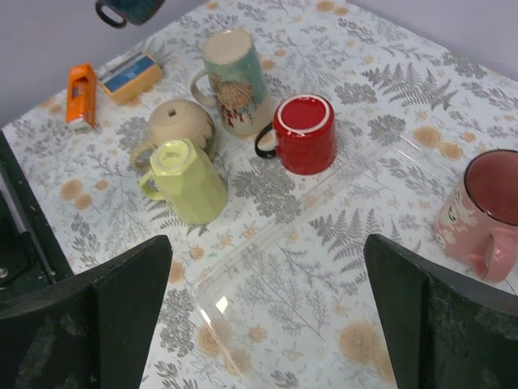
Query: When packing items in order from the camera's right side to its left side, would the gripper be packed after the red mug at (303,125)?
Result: yes
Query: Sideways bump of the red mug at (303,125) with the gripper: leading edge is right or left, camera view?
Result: right
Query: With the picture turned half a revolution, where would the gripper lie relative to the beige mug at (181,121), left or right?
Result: left
